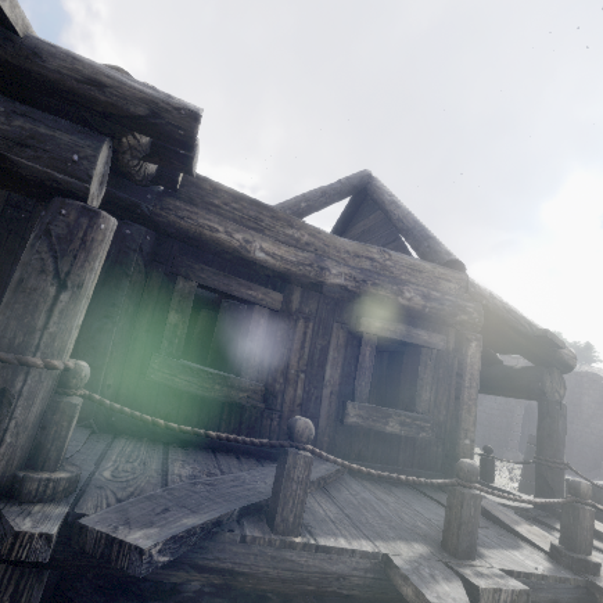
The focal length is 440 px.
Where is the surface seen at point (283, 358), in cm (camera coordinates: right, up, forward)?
(-21, -72, 550)

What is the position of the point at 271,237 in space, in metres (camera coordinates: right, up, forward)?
(-0.36, 0.78, 5.63)

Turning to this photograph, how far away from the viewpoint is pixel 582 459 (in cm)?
2731

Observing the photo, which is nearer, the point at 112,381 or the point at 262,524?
the point at 262,524

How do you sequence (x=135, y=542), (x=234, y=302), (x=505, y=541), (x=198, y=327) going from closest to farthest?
(x=135, y=542) → (x=505, y=541) → (x=234, y=302) → (x=198, y=327)

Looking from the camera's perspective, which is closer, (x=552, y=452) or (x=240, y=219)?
(x=240, y=219)

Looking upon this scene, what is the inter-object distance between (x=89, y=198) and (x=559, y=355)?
22.7 feet

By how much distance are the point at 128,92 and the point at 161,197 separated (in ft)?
7.93

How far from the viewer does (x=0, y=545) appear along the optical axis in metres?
2.16

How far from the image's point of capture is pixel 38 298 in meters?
2.71

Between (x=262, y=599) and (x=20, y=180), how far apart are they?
4841 mm

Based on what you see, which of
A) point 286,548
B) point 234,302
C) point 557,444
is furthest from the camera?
point 234,302

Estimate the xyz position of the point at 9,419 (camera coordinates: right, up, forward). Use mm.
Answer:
(-1617, -664, 2526)

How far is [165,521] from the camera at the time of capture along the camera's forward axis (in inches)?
101

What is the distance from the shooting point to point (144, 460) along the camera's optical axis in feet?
12.8

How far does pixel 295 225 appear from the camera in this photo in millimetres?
5741

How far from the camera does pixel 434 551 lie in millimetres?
3382

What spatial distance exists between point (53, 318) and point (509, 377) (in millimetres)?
7215

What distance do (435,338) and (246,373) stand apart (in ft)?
8.72

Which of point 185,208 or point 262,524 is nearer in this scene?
point 262,524

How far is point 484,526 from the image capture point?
4525mm

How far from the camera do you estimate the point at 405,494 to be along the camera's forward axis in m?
5.15

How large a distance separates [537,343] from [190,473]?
559 centimetres
